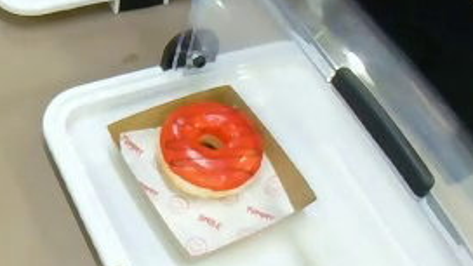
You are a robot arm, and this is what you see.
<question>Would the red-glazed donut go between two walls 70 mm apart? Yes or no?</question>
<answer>no</answer>
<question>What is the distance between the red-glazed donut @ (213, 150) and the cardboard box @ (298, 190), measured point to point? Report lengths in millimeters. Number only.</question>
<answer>81</answer>
